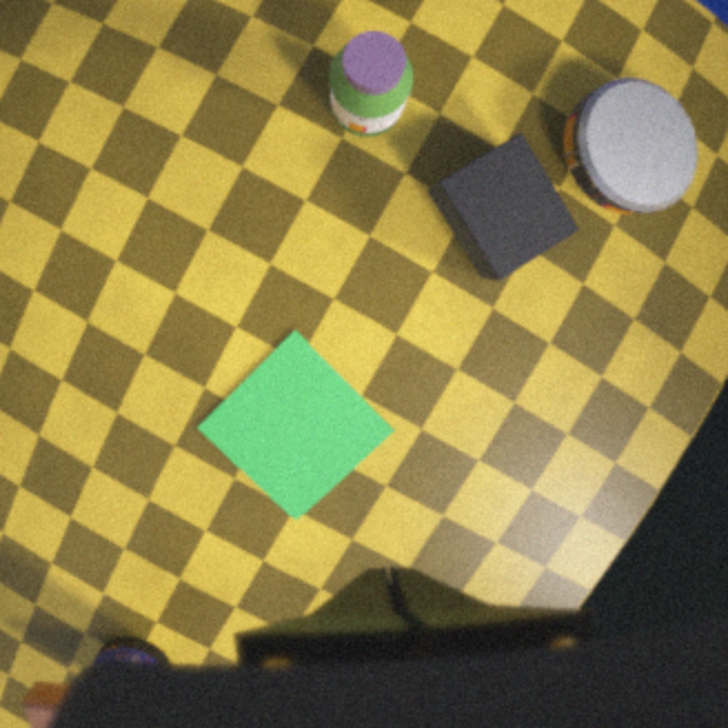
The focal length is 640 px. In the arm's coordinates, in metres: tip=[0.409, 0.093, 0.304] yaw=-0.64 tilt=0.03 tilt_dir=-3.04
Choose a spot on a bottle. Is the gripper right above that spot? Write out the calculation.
Bottle: at (369, 83)
Spot straight below the gripper: (354, 354)
Gap right in the picture ≈ 0.009 m
Gap up in the picture ≈ 0.145 m
Picture right, in the arm's axes = (cos(yaw), sin(yaw)) = (cos(-0.64), sin(-0.64)) = (0.802, -0.597)
Picture up, in the arm's axes = (-sin(yaw), cos(yaw)) = (0.597, 0.802)
Move = gap right · picture right + gap up · picture up = 0.009 · (0.802, -0.597) + 0.145 · (0.597, 0.802) = (0.094, 0.111) m
Goal = tip + move = (0.409, 0.093) + (0.094, 0.111) = (0.503, 0.204) m
Length of the move = √(0.094² + 0.111²) = 0.145 m
Lined up (within 0.02 m)? 0.145 ≥ 0.02, so no
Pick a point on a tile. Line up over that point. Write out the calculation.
Tile: at (296, 427)
Spot straight below the gripper: (354, 354)
Gap right in the picture ≈ -0.038 m
Gap up in the picture ≈ -0.046 m
Picture right, in the arm's axes = (cos(yaw), sin(yaw)) = (cos(-0.64), sin(-0.64)) = (0.802, -0.597)
Picture up, in the arm's axes = (-sin(yaw), cos(yaw)) = (0.597, 0.802)
Move = gap right · picture right + gap up · picture up = -0.038 · (0.802, -0.597) + (-0.046) · (0.597, 0.802) = (-0.058, -0.014) m
Goal = tip + move = (0.409, 0.093) + (-0.058, -0.014) = (0.351, 0.079) m
Length of the move = √((-0.058)² + (-0.014)²) = 0.060 m
Lined up to begin with (within 0.02 m)? 0.060 ≥ 0.02, so no
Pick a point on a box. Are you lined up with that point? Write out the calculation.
Box: at (502, 209)
Spot straight below the gripper: (354, 354)
Gap right in the picture ≈ 0.083 m
Gap up in the picture ≈ 0.087 m
Picture right, in the arm's axes = (cos(yaw), sin(yaw)) = (cos(-0.64), sin(-0.64)) = (0.802, -0.597)
Picture up, in the arm's axes = (-sin(yaw), cos(yaw)) = (0.597, 0.802)
Move = gap right · picture right + gap up · picture up = 0.083 · (0.802, -0.597) + 0.087 · (0.597, 0.802) = (0.119, 0.020) m
Goal = tip + move = (0.409, 0.093) + (0.119, 0.020) = (0.528, 0.113) m
Length of the move = √(0.119² + 0.020²) = 0.121 m
Lined up (within 0.02 m)? 0.121 ≥ 0.02, so no
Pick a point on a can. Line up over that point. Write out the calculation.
Can: at (631, 147)
Spot straight below the gripper: (354, 354)
Gap right in the picture ≈ 0.170 m
Gap up in the picture ≈ 0.128 m
Picture right, in the arm's axes = (cos(yaw), sin(yaw)) = (cos(-0.64), sin(-0.64)) = (0.802, -0.597)
Picture up, in the arm's axes = (-sin(yaw), cos(yaw)) = (0.597, 0.802)
Move = gap right · picture right + gap up · picture up = 0.170 · (0.802, -0.597) + 0.128 · (0.597, 0.802) = (0.213, 0.001) m
Goal = tip + move = (0.409, 0.093) + (0.213, 0.001) = (0.622, 0.094) m
Length of the move = √(0.213² + 0.001²) = 0.213 m
Lined up to begin with (within 0.02 m)? 0.213 ≥ 0.02, so no
